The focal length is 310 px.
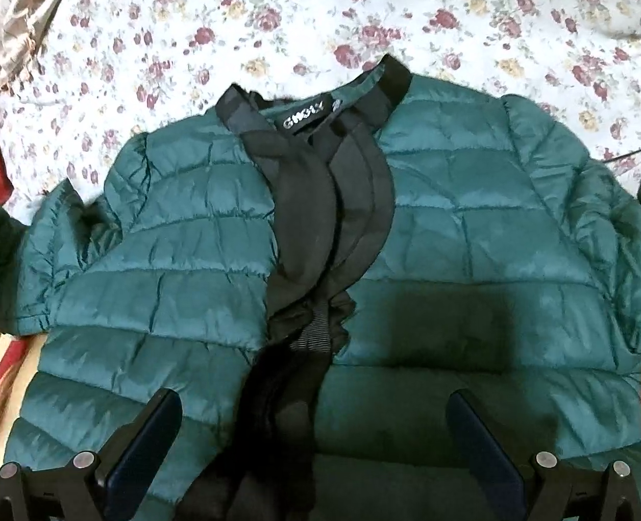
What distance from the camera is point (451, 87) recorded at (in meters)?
0.223

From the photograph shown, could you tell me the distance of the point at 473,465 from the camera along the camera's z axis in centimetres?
7.4

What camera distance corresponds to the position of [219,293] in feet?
0.631

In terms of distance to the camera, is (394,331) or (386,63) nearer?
(394,331)

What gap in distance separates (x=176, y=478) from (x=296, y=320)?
105mm

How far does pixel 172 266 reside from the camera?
214 mm

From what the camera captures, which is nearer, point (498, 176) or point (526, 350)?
point (526, 350)

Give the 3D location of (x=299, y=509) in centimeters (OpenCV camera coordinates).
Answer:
(-0.8, 10.2, 10.0)

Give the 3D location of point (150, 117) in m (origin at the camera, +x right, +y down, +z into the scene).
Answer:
(-0.204, -0.184, 0.318)

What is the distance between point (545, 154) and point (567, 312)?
0.399 ft

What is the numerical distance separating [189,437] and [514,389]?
0.539 ft

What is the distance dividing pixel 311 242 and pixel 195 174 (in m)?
0.137

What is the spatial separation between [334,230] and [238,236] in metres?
0.074

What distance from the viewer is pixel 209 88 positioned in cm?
29.5

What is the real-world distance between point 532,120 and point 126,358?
345mm

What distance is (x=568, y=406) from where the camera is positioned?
106 mm

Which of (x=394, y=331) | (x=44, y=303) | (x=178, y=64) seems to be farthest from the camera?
(x=178, y=64)

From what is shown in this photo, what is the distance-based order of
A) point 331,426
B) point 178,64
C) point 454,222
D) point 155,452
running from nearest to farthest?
point 155,452 < point 331,426 < point 454,222 < point 178,64

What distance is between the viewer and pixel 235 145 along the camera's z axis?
9.86 inches

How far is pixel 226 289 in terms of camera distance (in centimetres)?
19.4

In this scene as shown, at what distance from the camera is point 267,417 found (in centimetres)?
12.7

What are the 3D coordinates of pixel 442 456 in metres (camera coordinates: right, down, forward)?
(0.053, 0.081, 0.107)

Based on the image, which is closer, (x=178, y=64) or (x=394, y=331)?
(x=394, y=331)
